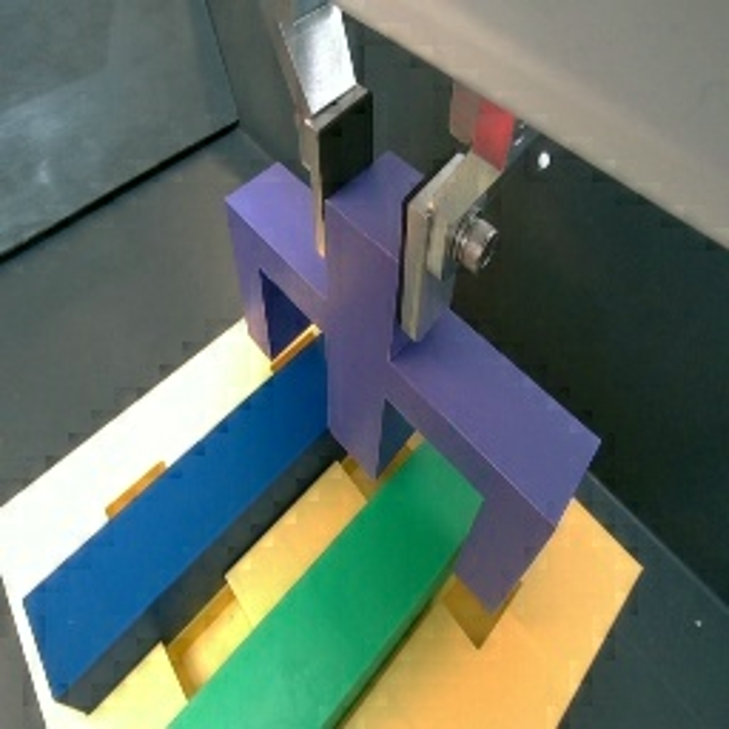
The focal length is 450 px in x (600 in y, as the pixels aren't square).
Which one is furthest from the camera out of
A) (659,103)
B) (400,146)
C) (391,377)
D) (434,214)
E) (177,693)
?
(400,146)

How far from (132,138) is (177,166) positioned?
44mm

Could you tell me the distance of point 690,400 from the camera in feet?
0.79

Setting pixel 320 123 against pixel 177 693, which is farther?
pixel 177 693

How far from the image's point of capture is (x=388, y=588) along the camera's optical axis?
0.18 metres

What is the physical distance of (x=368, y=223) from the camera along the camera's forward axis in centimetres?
13.3

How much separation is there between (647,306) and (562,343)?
0.05 metres

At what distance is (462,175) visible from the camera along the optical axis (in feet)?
0.36

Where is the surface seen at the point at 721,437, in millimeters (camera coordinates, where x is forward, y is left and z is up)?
(235, -195, -29)

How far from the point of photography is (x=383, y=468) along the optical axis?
0.20 m

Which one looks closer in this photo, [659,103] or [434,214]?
[659,103]

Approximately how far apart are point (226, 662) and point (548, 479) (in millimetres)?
128

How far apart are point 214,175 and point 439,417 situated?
1.240ft

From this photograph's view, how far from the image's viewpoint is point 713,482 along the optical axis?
243 mm

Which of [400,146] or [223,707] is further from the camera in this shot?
[400,146]

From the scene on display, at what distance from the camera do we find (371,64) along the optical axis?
0.32 metres

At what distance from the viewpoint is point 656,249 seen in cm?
23.3

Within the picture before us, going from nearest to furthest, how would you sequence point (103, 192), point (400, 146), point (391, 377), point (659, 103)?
point (659, 103) < point (391, 377) < point (400, 146) < point (103, 192)

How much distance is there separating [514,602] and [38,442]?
31.1 centimetres

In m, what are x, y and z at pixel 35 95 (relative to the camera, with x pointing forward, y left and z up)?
(0.396, 0.288, 0.181)

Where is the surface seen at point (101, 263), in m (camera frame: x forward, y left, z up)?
(0.384, 0.222, 0.066)

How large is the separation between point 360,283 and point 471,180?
0.04m

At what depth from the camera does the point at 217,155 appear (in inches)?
18.07
